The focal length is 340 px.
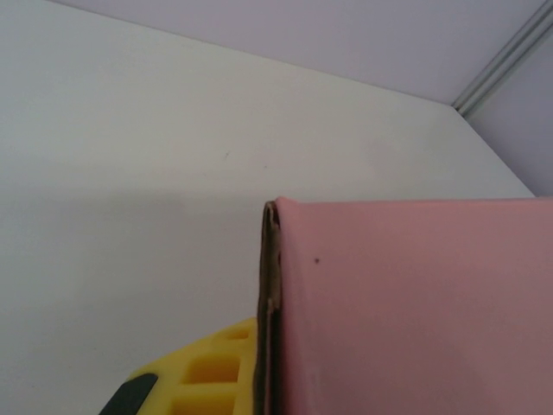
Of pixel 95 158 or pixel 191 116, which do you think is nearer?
pixel 95 158

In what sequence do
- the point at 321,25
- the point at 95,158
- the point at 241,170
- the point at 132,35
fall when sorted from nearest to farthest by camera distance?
the point at 95,158, the point at 241,170, the point at 132,35, the point at 321,25

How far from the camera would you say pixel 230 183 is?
0.992ft

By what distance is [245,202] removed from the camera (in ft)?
0.968

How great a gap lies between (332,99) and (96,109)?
1.076 ft

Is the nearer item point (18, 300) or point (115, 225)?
point (18, 300)

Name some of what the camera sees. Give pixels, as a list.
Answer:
- card (416, 303)

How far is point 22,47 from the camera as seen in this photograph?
1.010 feet

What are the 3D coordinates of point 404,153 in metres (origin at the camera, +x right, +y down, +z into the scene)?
(0.190, -0.078, 0.486)

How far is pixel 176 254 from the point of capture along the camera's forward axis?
23.6 centimetres

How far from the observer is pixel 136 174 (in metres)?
0.267

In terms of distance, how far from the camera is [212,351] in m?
0.071

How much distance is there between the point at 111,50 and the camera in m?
0.362

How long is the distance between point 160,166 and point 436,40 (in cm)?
53.9

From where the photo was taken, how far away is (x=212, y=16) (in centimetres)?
44.2

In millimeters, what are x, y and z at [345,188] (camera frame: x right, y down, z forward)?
(78, -20, 369)

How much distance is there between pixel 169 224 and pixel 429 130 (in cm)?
50.1

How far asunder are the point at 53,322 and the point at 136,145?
0.156 m
